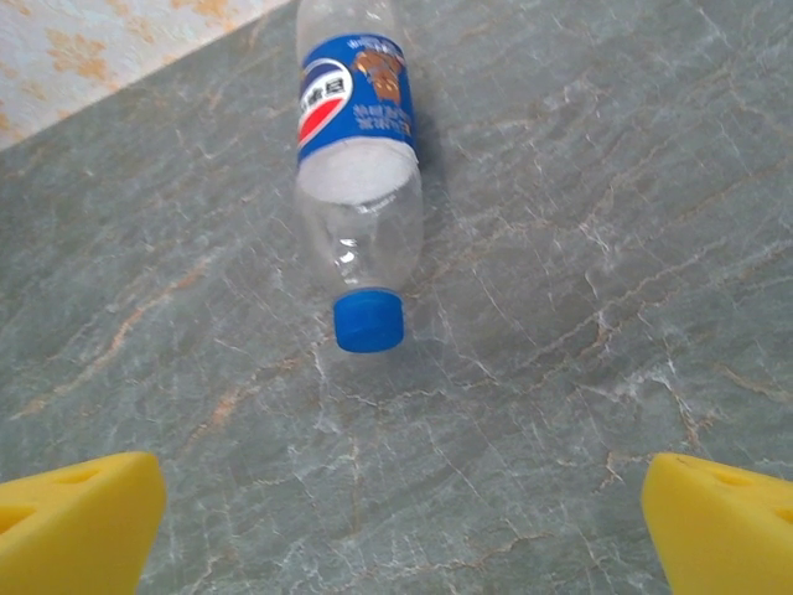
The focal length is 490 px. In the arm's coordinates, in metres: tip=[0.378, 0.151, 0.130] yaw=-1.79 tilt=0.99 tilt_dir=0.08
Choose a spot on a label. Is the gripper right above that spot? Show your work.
Label: pixel (353, 86)
Going straight down, the gripper lands at: (524, 505)
Offset right in the image ≈ -0.051 m
Offset up in the image ≈ 0.191 m
Image right, in the arm's axes = (cos(yaw), sin(yaw)) = (cos(-1.79), sin(-1.79)) = (-0.217, -0.976)
Image up, in the arm's axes = (-sin(yaw), cos(yaw)) = (0.976, -0.217)
Move = offset right * image right + offset up * image up = -0.051 * (-0.217, -0.976) + 0.191 * (0.976, -0.217) = (0.197, 0.008) m
Target = tip + move = (0.378, 0.151) + (0.197, 0.008) = (0.575, 0.159) m
Length of the move = sqrt(0.197^2 + 0.008^2) = 0.197 m
Lined up (within 0.02 m)? 0.197 >= 0.02, so no
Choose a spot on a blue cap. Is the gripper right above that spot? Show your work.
Blue cap: pixel (367, 315)
Going straight down, the gripper lands at: (524, 505)
Offset right in the image ≈ -0.048 m
Offset up in the image ≈ 0.072 m
Image right, in the arm's axes = (cos(yaw), sin(yaw)) = (cos(-1.79), sin(-1.79)) = (-0.217, -0.976)
Image up, in the arm's axes = (-sin(yaw), cos(yaw)) = (0.976, -0.217)
Move = offset right * image right + offset up * image up = -0.048 * (-0.217, -0.976) + 0.072 * (0.976, -0.217) = (0.081, 0.031) m
Target = tip + move = (0.378, 0.151) + (0.081, 0.031) = (0.459, 0.182) m
Length of the move = sqrt(0.081^2 + 0.031^2) = 0.087 m
Lined up (within 0.02 m)? 0.087 >= 0.02, so no
